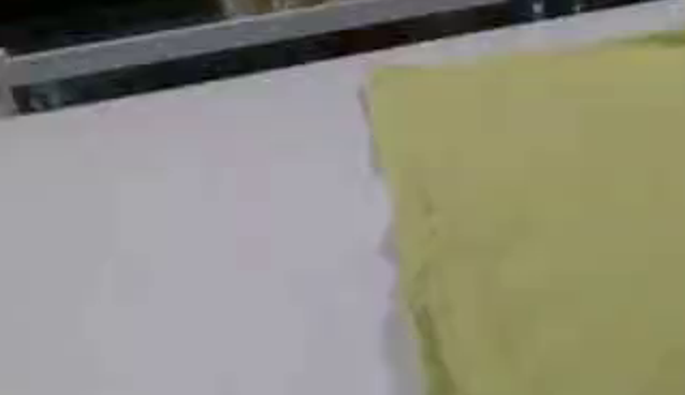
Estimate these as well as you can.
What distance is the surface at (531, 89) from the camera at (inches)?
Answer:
18.4
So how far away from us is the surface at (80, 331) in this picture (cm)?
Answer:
34.0
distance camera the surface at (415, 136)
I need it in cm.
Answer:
43.8
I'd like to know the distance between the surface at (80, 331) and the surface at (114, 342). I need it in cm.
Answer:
2.3
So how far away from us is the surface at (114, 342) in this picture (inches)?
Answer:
12.9
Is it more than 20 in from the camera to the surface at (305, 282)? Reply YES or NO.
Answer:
NO
